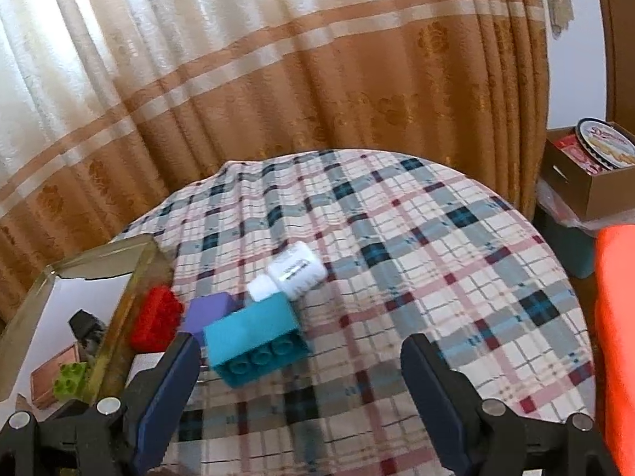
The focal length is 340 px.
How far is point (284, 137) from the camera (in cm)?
60.4
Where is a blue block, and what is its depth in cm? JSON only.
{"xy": [257, 339], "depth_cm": 20.8}
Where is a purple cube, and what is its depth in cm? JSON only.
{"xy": [205, 310], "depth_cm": 26.2}
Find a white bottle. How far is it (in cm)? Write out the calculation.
Location: (296, 270)
Edges: (271, 262), (300, 296)
Size in the image = sqrt((300 - 271)^2 + (296 - 262)^2) = 45 px
True size: about 3.3 cm
Depth = focal length * true size / size in the image = 340 * 3.3 / 45 = 24.9 cm
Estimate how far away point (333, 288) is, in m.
0.258
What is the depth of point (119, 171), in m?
0.643
